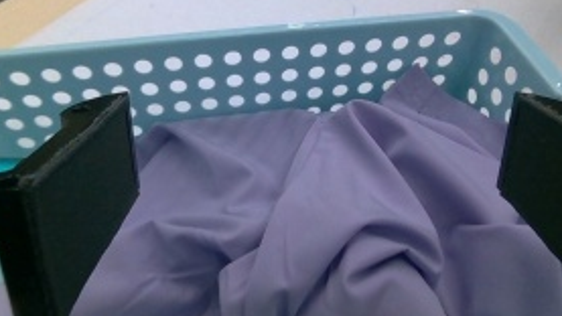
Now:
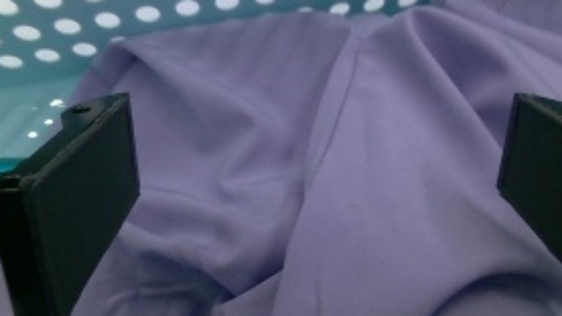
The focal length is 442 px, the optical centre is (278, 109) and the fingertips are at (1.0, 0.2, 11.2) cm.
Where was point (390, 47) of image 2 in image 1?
[340, 125]
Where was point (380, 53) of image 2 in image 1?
[334, 129]
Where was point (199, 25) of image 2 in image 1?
[216, 116]
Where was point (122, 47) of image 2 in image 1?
[162, 127]
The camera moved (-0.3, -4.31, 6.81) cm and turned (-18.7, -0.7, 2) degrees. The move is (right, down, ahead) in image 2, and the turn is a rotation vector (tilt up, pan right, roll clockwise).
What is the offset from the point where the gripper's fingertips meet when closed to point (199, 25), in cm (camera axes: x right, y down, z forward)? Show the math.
In image 1: (216, 116)
Lens distortion: small
With the camera's turn undone = (216, 116) rotated by (18.7, 0.7, -2) degrees = (216, -30)
Shift in y = -30 - 25 = -55 px
Pixels from centre = -30 - 109 = -139 px
Depth = (focal length × move down - pixels from centre × move ahead) / shift = (442 × (-4.31) - (-139) × 6.81) / (-55) = (-1905.02 - (-946.59)) / (-55) = -958.43 / (-55) = 17.4 cm
Right of the camera = (x - centre x) × depth / focal length = (199 - 278) × 17.4 / 442 = -3.1 cm
Down from the camera = (y - centre y) × depth / focal length = (25 - 109) × 17.4 / 442 = -3.3 cm
Offset = (right, down, depth) - fingertips = (-3.1, -3.3, 17.4) - (1.0, 0.2, 11.2) = (-4.1, -3.5, 6.2) cm
Would the fingertips close on that exact spot? no
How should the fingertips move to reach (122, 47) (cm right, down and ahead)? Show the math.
In image 1: (162, 127)
Lens distortion: small
With the camera's turn undone = (162, 127) rotated by (18.7, 0.7, -2) degrees = (161, -16)
Shift in y = -16 - 47 = -63 px
Pixels from centre = -16 - 109 = -125 px
Depth = (focal length × move down - pixels from centre × move ahead) / shift = (442 × (-4.31) - (-125) × 6.81) / (-63) = (-1905.02 - (-851.25)) / (-63) = -1053.77 / (-63) = 16.7 cm
Right of the camera = (x - centre x) × depth / focal length = (122 - 278) × 16.7 / 442 = -5.9 cm
Down from the camera = (y - centre y) × depth / focal length = (47 - 109) × 16.7 / 442 = -2.3 cm
Offset = (right, down, depth) - fingertips = (-5.9, -2.3, 16.7) - (1.0, 0.2, 11.2) = (-6.9, -2.5, 5.5) cm
Would the fingertips close on that exact spot? no
